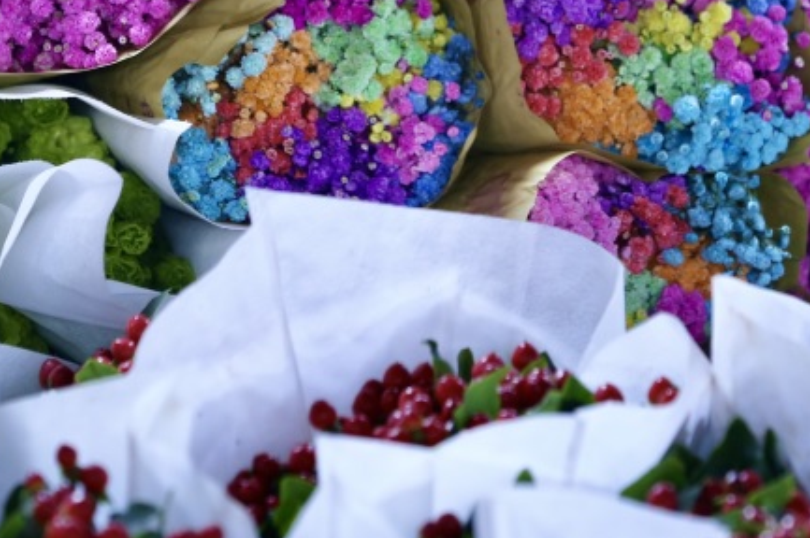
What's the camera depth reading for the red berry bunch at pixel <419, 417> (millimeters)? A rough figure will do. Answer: approximately 1008 millimeters
